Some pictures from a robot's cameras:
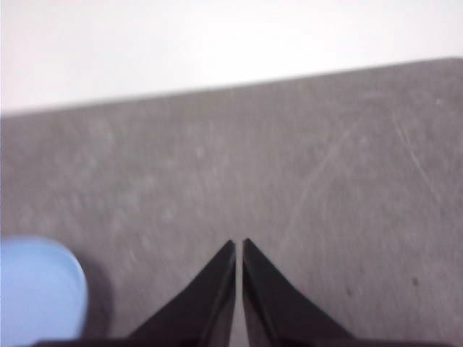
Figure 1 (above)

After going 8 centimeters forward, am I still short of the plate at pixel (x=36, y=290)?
yes
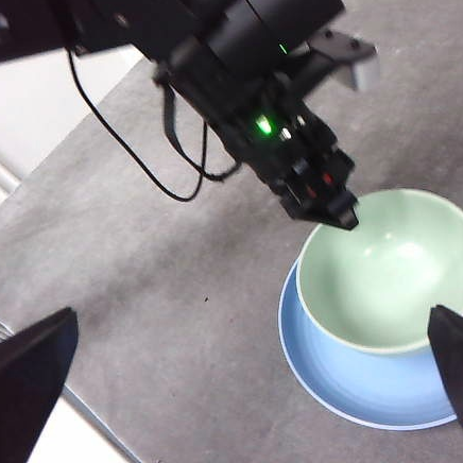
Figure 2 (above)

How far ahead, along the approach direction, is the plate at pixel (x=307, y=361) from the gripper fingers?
around 22.5 centimeters
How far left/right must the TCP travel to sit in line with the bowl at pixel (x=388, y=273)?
right by 11.3 centimeters
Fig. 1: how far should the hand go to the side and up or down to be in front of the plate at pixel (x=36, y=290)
left by 17.5 centimeters, down by 12.7 centimeters
